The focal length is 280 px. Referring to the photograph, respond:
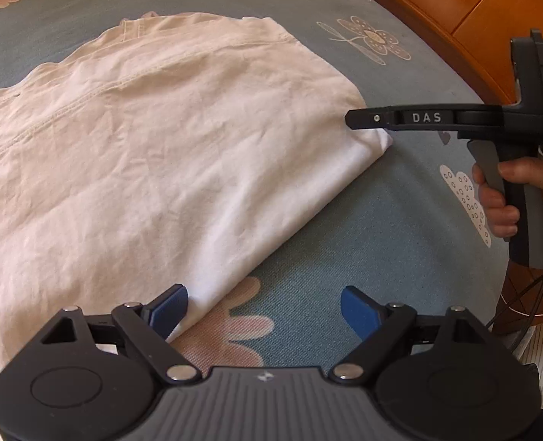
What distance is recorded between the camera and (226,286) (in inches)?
6.50

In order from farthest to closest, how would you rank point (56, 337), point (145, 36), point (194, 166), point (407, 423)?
point (145, 36) → point (194, 166) → point (56, 337) → point (407, 423)

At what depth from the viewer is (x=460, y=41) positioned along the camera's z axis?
536mm

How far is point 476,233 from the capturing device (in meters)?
0.30

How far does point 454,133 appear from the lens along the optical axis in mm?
381

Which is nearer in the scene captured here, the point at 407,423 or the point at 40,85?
the point at 407,423

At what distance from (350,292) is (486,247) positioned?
300 mm

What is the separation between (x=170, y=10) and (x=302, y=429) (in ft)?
1.31

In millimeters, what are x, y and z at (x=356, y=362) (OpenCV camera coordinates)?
(21, 36, 63)

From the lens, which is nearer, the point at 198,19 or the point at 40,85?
the point at 40,85

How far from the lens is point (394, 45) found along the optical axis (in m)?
0.47

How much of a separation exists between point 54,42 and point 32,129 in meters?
0.14

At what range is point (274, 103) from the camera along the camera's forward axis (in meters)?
0.23

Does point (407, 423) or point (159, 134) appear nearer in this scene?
point (407, 423)

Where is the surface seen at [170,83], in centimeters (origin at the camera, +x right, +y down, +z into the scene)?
(-8.4, -11.5, 20.7)

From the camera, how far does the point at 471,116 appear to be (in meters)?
0.14

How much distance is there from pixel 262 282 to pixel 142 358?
0.12 m

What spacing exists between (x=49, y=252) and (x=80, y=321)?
0.09m

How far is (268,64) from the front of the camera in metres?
0.25

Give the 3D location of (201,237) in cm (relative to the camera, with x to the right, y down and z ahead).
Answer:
(-4.3, 1.0, 17.2)

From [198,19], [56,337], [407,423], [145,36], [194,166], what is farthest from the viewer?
[198,19]

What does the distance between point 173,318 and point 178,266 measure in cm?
4.5

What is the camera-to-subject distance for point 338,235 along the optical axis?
0.21 m
